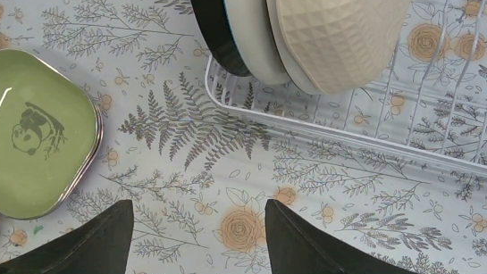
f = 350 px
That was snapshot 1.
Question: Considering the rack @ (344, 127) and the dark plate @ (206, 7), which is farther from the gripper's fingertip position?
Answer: the rack

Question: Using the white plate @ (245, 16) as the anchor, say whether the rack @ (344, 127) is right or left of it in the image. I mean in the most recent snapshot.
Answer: right

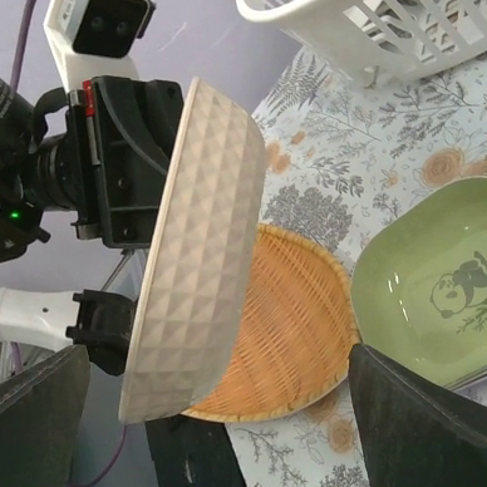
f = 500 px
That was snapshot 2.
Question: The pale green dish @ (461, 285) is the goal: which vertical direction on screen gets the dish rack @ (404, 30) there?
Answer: down

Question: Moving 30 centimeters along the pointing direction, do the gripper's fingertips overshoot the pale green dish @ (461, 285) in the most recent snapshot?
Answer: yep

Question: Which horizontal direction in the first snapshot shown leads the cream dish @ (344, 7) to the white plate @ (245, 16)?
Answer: left

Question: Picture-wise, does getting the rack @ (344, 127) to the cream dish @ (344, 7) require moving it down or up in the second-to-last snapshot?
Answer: up

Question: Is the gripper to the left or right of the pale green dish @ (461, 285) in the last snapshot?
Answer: left

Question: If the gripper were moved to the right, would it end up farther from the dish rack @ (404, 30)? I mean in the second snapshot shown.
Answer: nope

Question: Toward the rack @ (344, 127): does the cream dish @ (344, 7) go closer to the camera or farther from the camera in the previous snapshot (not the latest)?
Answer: farther

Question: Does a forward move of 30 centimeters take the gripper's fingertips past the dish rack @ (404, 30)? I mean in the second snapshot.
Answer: nope

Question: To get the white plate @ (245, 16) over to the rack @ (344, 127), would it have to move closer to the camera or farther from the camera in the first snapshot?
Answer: farther

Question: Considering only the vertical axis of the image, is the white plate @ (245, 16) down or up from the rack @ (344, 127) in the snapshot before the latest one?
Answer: up

